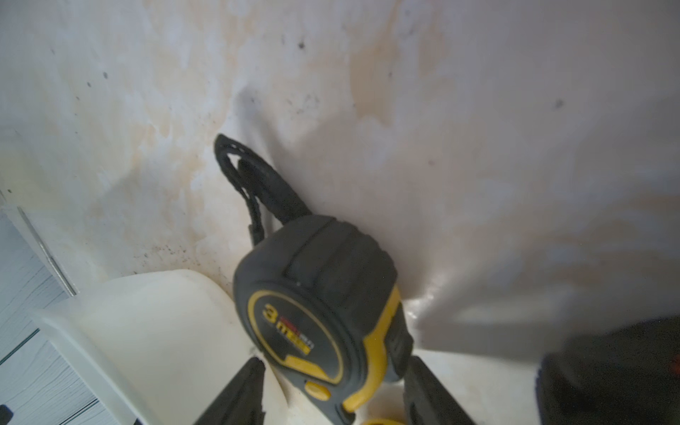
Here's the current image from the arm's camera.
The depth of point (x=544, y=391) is 6.2 cm.
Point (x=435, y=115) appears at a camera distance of 6.2 cm.
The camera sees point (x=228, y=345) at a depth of 14.1 cm.
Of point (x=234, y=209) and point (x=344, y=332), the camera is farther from point (x=234, y=209).
